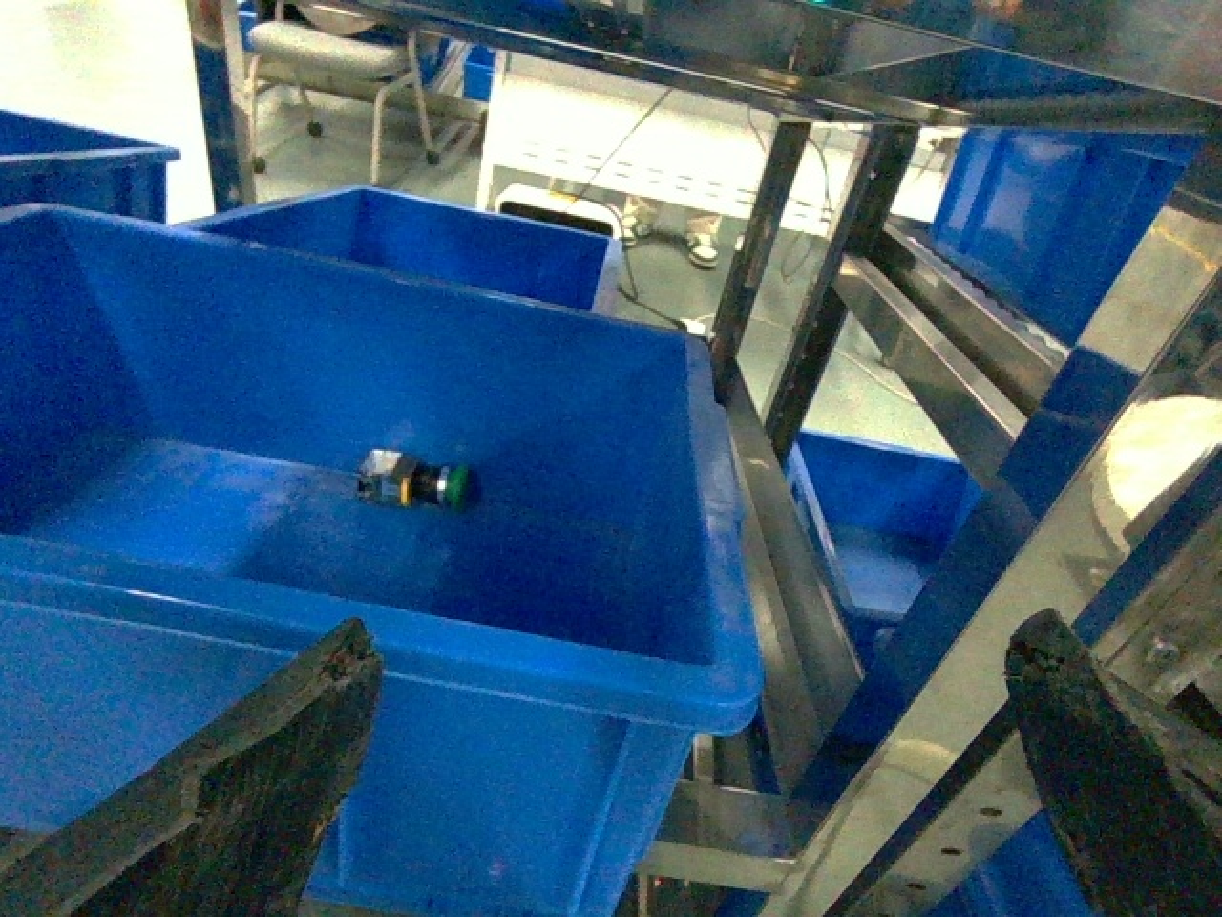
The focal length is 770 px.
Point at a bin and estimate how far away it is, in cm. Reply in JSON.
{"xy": [392, 230], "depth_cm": 99.6}
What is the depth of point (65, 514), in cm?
50.9
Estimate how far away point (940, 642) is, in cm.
32.3
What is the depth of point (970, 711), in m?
0.336
